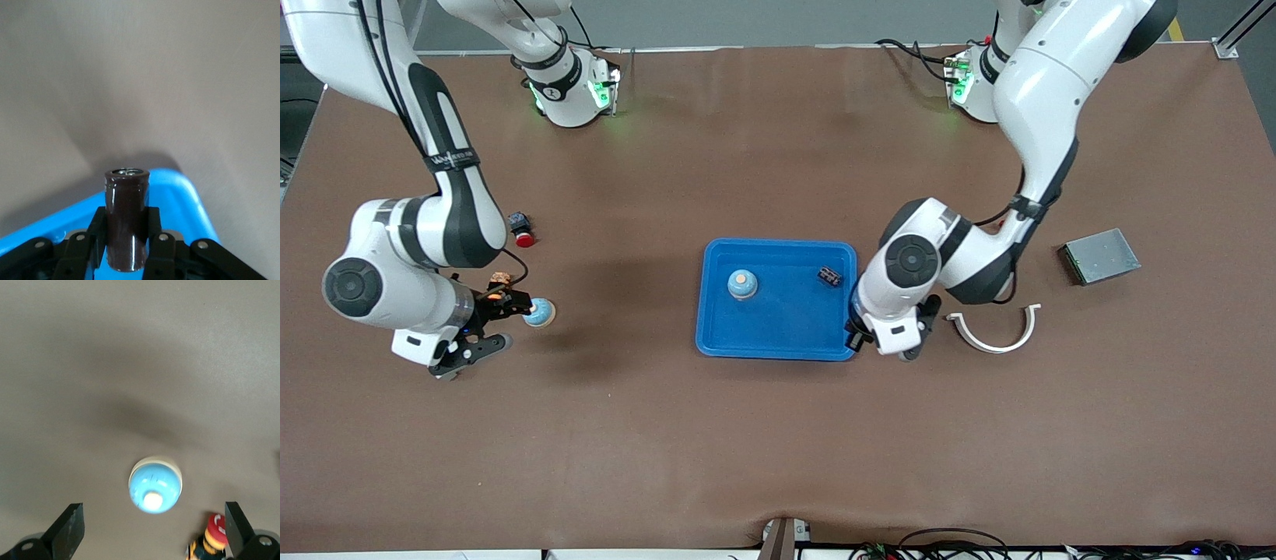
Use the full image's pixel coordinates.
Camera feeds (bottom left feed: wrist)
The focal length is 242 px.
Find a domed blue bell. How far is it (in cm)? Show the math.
Position in the image: (155, 485)
Edges: (155, 456), (155, 513)
Size in the image = 513 - 456 = 57 px
Real size: about 6.3 cm
Depth = focal length * real size / size in the image = 242 * 6.3 / 57 = 26.7 cm
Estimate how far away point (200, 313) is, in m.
0.241
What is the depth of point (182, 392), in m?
0.264
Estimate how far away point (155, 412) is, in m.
0.271
